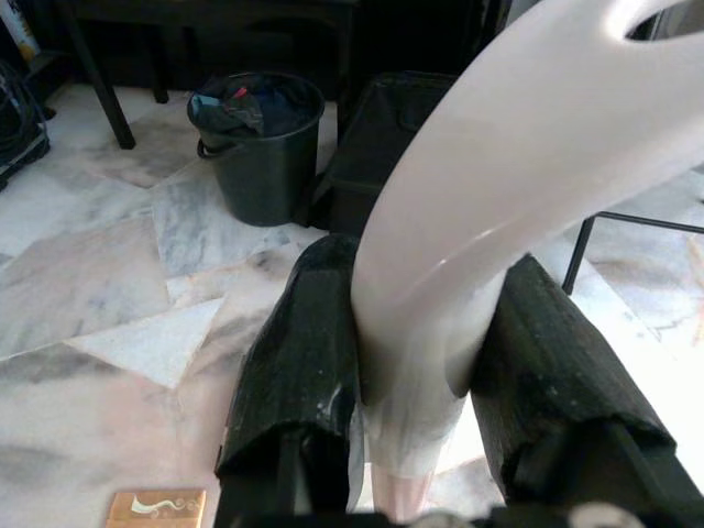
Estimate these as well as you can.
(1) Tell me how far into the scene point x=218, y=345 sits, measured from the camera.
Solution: Approximately 34.6 inches
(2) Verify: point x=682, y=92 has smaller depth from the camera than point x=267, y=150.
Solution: Yep
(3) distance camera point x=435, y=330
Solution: Approximately 2.5 inches
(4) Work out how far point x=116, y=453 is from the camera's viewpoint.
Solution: Approximately 29.5 inches
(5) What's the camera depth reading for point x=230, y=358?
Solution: Approximately 34.0 inches
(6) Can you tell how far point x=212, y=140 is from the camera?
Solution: Approximately 36.1 inches
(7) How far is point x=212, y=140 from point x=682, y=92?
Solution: Approximately 37.1 inches
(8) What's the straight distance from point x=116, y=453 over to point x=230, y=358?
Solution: Approximately 9.5 inches
